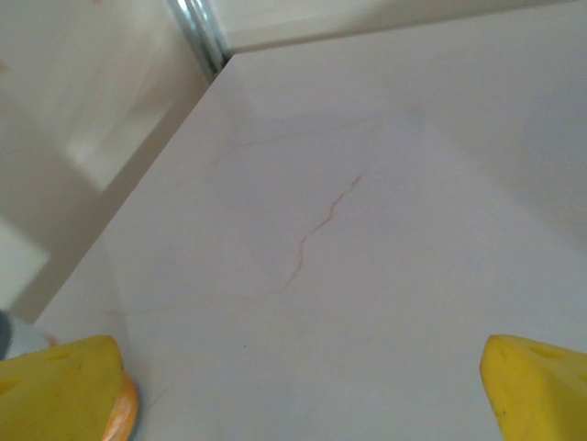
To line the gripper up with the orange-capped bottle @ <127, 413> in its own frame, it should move 8.7 centimetres to the left and 9.7 centimetres down.
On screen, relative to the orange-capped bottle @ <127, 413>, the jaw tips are higher.
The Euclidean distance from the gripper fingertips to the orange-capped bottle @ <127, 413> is 14.0 centimetres.
